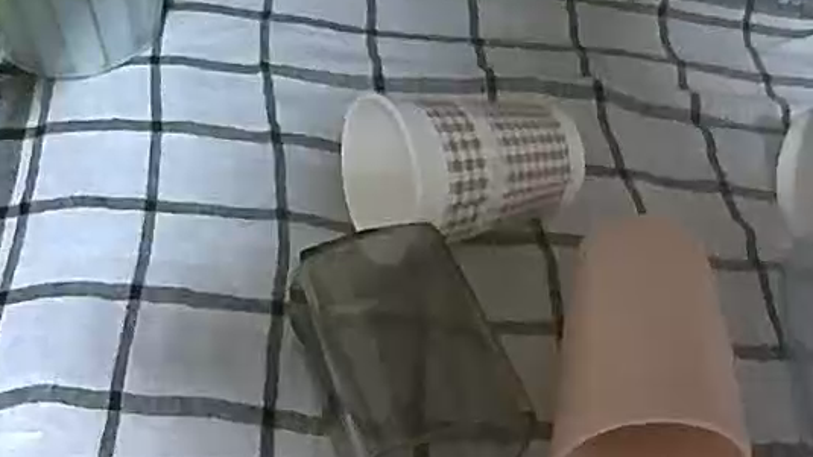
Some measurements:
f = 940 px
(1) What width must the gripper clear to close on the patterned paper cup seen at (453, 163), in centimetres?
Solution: 5.8 centimetres
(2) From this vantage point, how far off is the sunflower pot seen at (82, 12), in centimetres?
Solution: 45.5 centimetres
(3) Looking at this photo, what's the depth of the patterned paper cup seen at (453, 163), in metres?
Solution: 0.370 metres
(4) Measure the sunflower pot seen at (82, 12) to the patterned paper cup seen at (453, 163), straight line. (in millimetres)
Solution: 206 millimetres
